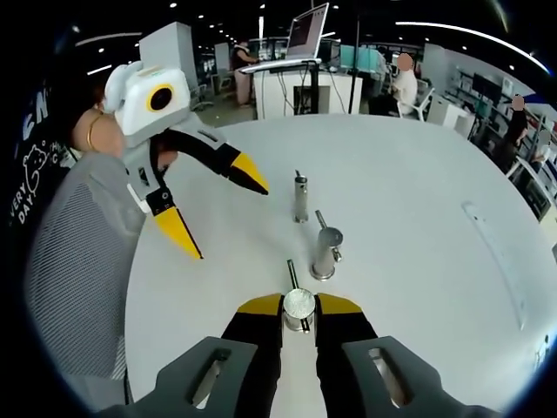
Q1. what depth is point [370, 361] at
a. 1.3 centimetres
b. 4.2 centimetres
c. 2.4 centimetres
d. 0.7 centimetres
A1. b.

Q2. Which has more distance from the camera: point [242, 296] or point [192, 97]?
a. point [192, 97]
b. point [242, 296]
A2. a.

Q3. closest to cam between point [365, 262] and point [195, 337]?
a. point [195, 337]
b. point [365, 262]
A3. a.

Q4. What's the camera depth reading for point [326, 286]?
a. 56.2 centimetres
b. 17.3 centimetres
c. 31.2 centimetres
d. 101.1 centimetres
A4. b.

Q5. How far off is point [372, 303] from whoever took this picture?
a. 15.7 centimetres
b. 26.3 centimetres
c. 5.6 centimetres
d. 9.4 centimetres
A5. a.

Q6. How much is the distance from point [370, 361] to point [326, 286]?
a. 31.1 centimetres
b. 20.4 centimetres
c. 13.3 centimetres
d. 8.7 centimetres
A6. c.

